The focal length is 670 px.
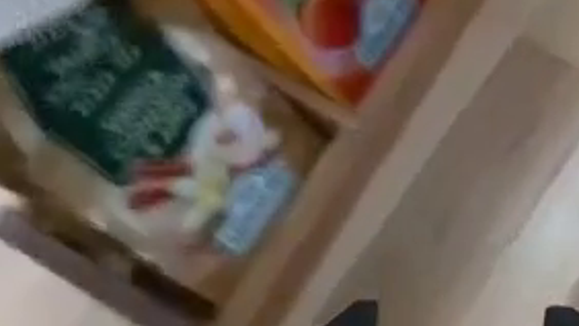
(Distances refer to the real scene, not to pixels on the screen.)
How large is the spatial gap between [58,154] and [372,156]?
106mm

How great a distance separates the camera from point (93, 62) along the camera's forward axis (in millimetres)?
196

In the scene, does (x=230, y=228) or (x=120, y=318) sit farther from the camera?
(x=120, y=318)

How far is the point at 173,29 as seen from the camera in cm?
20.0

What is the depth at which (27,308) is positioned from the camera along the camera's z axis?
25.2cm

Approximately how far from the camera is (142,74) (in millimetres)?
198

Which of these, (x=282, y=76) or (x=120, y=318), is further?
(x=120, y=318)

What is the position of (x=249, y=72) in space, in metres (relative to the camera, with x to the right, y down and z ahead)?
(-0.011, -0.026, 0.207)

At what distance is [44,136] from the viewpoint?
0.618 ft

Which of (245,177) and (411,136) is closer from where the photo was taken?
(245,177)

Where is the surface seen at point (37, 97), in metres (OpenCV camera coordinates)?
(-0.064, -0.016, 0.190)

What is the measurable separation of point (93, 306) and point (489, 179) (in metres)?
0.150

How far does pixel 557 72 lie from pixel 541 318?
97 millimetres

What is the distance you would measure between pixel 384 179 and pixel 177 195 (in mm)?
82

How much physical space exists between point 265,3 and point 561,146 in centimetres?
12.2

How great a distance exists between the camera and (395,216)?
243 millimetres

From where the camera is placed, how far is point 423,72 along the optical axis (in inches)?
9.82

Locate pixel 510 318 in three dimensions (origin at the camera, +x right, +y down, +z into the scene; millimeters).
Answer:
(78, 55, 224)

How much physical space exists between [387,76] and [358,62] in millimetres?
14

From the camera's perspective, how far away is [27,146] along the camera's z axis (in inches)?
7.36

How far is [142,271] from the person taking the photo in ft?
0.659
